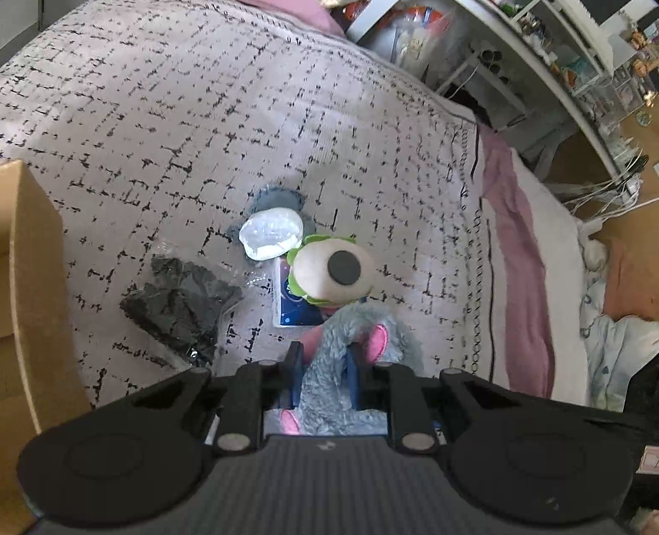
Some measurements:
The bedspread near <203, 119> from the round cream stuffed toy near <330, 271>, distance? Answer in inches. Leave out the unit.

8.4

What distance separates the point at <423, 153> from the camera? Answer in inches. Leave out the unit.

16.1

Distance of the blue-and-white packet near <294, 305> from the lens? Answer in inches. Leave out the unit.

8.7

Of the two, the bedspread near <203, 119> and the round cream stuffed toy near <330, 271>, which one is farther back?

bedspread

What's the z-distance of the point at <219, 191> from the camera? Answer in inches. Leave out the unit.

9.9

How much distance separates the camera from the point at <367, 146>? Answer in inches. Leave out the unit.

13.8

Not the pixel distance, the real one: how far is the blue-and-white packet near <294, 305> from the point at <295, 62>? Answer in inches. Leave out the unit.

14.0

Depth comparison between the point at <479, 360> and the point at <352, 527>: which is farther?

point at <479, 360>

